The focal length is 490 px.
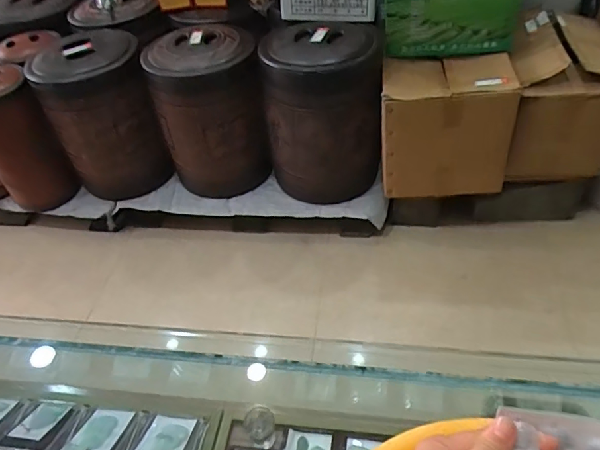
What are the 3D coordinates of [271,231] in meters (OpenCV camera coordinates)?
(-0.111, 0.024, 1.877)

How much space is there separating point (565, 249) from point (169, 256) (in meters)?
1.437

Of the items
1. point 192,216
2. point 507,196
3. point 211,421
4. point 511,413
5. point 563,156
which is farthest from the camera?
point 192,216

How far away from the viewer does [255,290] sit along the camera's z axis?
5.808 ft

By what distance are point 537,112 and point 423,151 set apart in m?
0.337

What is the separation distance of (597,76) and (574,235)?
57.8cm

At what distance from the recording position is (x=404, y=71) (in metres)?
1.543

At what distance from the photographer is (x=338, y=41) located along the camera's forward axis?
155.1 cm

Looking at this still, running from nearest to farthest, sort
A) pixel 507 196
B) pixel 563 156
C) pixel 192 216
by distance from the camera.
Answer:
pixel 563 156 → pixel 507 196 → pixel 192 216

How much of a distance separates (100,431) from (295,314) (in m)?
1.154

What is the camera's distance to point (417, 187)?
163.1cm

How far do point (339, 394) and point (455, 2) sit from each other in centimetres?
125.3

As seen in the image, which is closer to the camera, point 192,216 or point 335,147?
point 335,147

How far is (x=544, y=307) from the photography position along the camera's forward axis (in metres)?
1.571

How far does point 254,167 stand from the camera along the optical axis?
1.849 m

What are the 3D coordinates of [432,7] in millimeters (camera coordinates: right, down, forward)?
(397, -651, 1453)

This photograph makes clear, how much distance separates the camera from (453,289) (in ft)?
5.505

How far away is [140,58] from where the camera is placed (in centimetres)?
158.5

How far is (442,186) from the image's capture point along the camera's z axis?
1622 millimetres

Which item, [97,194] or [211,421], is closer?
[211,421]

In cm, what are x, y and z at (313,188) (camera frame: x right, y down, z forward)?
(4.9, -13.1, 176.8)

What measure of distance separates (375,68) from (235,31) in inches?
19.36

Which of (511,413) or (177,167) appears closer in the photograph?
(511,413)
